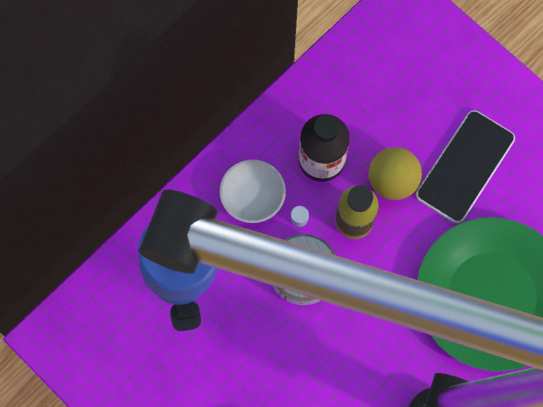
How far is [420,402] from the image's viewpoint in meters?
1.512

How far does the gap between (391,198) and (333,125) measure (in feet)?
0.451

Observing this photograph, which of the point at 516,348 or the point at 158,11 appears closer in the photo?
the point at 516,348

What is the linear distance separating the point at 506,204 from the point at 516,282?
0.338ft

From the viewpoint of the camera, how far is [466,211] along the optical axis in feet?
5.267

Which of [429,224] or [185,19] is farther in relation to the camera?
[185,19]

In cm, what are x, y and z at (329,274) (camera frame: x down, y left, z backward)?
(5.8, -4.7, -103.1)

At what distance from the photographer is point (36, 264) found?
2124 mm

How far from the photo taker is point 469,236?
5.218ft

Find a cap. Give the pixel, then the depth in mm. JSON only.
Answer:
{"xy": [299, 216], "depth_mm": 1590}

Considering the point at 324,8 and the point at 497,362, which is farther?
the point at 324,8

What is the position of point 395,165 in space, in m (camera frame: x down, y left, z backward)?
(-0.047, -0.153, -1.560)

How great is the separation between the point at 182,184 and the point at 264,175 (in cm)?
10.5

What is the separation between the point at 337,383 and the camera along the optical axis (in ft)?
5.094

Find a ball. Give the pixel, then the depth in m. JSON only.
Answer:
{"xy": [394, 173], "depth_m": 1.559}

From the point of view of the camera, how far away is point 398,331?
157.1cm

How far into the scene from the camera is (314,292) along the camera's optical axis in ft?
3.408

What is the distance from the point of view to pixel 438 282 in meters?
1.578

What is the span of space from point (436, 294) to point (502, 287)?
0.596 m
